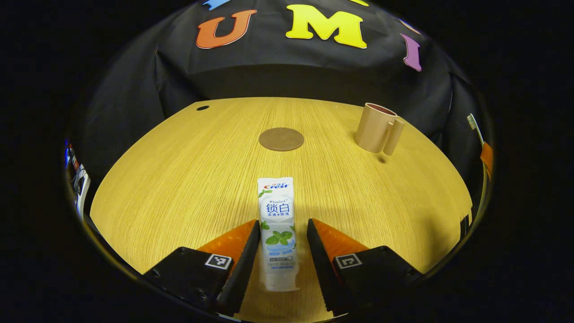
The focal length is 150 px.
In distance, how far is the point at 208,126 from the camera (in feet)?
1.133

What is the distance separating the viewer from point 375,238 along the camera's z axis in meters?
0.131

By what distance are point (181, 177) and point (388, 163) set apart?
40.2 cm

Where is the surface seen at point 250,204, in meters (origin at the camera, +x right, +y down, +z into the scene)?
(-0.043, 0.058, 0.171)

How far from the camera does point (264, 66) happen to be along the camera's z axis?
44.9 centimetres

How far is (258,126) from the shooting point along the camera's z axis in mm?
344

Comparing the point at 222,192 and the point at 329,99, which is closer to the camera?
the point at 222,192

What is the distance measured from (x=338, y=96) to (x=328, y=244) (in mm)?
648

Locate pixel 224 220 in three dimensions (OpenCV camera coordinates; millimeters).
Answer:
(-72, 77, 150)

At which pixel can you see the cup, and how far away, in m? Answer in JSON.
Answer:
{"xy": [374, 128], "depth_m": 0.243}

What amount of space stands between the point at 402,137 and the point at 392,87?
33.6 centimetres

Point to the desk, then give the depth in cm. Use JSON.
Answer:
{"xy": [179, 179], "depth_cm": 19.2}

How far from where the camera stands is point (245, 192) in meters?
0.186

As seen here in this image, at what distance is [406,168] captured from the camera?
0.778ft

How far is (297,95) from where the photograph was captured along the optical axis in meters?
0.559

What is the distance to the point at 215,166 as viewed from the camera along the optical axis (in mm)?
222

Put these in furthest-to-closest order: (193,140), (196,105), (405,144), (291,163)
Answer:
1. (196,105)
2. (405,144)
3. (193,140)
4. (291,163)

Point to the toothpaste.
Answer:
(278,224)

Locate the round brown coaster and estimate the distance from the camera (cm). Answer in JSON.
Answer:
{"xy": [281, 138], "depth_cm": 29.7}

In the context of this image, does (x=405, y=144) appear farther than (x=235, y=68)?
No

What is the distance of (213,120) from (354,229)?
1.511ft
